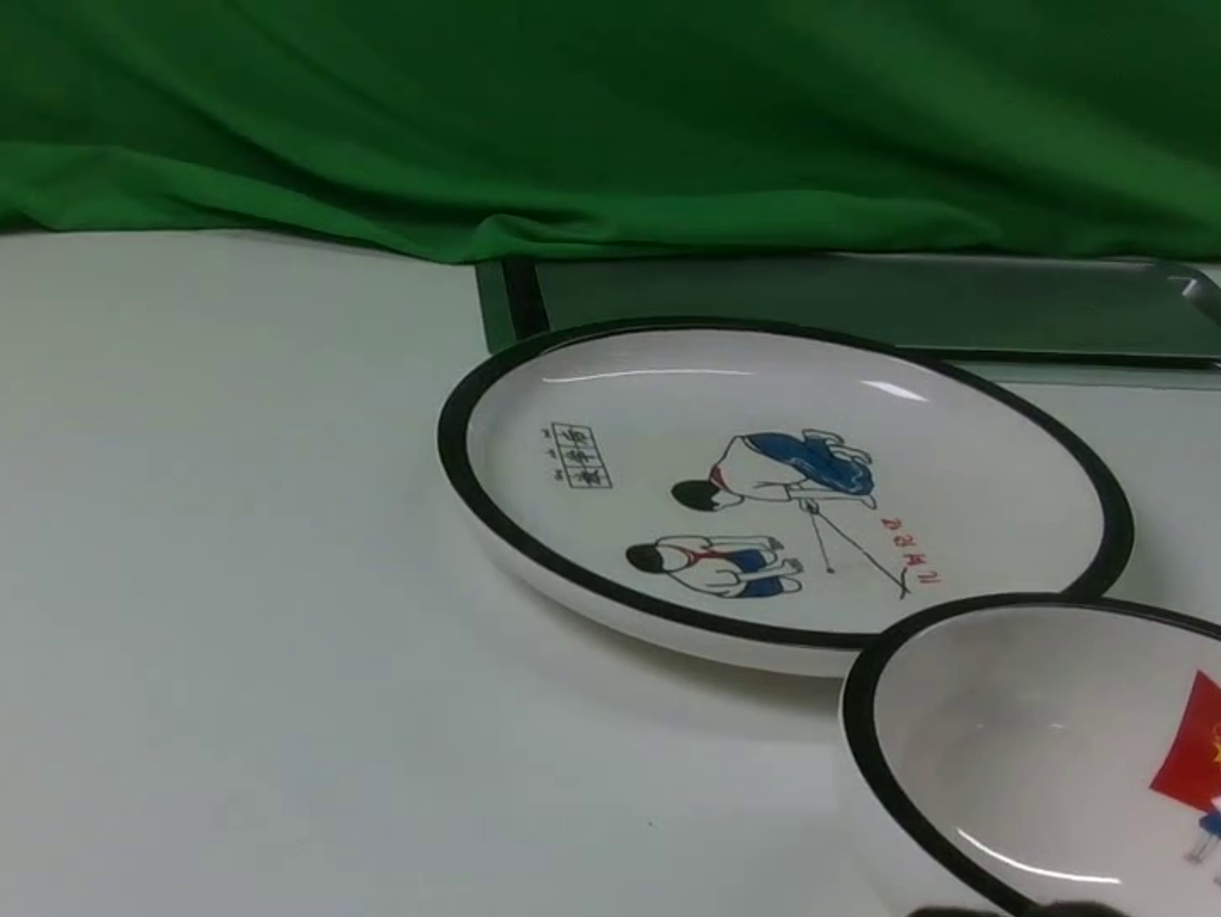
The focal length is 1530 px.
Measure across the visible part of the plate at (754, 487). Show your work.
Actual size ≈ 18.5 cm
Opposite edges: (439, 444), (1130, 554)
Apparent size = √((1130 − 439)² + (554 − 444)²) = 700 px
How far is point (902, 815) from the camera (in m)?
0.261
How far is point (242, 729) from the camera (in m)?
0.358
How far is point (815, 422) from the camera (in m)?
0.491
